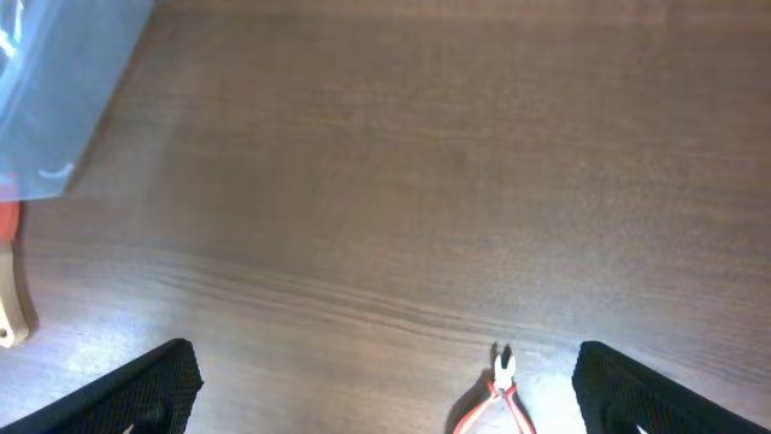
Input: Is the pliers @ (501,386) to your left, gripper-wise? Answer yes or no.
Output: No
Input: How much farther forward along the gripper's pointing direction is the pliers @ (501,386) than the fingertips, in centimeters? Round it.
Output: About 17 cm
